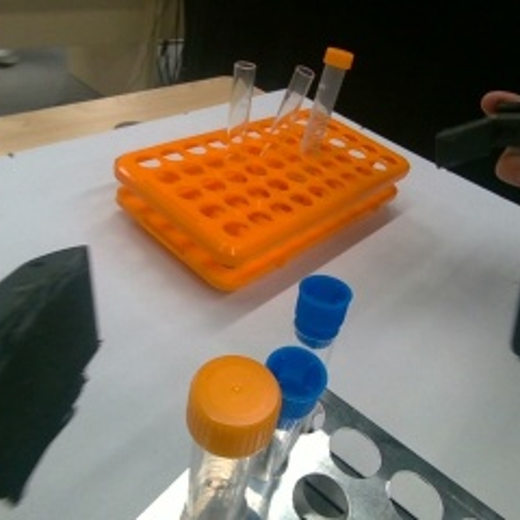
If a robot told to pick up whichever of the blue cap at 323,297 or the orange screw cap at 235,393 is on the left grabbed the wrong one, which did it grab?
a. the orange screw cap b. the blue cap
b
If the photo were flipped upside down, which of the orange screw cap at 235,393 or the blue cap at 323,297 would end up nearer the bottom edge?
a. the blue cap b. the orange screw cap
a
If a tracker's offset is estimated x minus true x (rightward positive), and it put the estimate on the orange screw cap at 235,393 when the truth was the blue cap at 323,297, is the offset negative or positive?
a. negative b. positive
a
